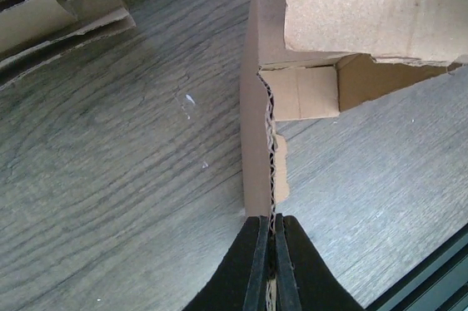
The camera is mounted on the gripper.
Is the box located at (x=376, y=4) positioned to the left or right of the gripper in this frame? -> Right
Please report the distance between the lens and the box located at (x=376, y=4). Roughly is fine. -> 0.09 m
